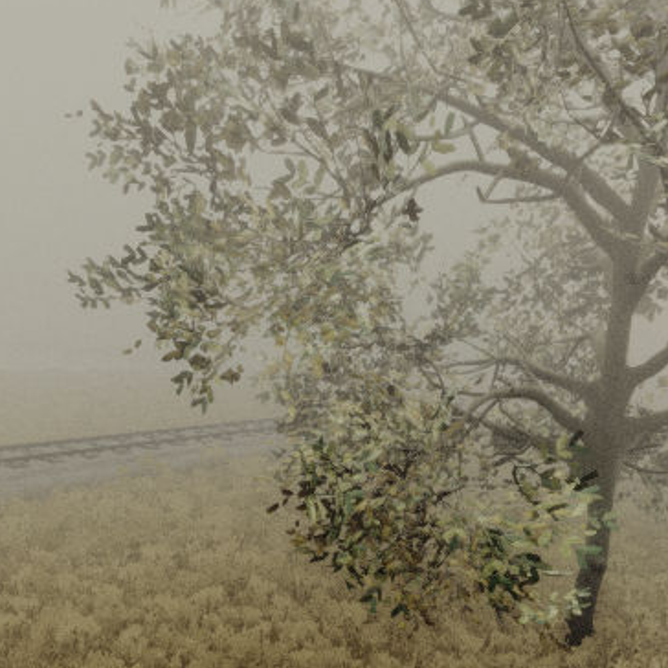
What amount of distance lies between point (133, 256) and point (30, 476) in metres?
11.4

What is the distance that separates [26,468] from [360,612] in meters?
11.3

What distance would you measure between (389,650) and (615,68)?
1231 centimetres

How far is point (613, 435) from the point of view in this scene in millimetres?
9294

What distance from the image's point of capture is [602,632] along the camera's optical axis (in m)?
9.23

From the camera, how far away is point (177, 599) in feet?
29.0

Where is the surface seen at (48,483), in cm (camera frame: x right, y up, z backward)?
(-768, -409, -1527)

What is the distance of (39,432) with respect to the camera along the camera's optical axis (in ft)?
75.8

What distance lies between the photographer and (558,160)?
29.7ft

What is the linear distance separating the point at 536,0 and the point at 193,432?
20160 millimetres

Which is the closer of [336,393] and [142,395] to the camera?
[336,393]

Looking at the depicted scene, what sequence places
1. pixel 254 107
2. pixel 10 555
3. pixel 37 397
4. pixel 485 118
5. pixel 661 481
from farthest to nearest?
pixel 37 397 > pixel 661 481 > pixel 10 555 > pixel 485 118 > pixel 254 107

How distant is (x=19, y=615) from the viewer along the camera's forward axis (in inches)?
327

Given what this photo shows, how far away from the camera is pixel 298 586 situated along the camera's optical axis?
10.5 metres

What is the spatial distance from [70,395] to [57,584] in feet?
81.5

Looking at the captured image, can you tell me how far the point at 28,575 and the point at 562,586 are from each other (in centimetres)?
993

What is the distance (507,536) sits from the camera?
5472 mm

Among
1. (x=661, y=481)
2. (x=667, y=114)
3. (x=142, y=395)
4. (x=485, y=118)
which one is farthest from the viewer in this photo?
(x=142, y=395)

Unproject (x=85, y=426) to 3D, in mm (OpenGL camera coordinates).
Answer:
(-9919, -3828, -23039)

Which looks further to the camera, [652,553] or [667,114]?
[652,553]

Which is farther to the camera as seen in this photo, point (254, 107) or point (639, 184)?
point (639, 184)

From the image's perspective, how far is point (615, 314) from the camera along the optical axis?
31.5 feet

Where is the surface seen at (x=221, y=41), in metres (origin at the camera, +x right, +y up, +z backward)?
(-1.92, 4.79, -10.94)
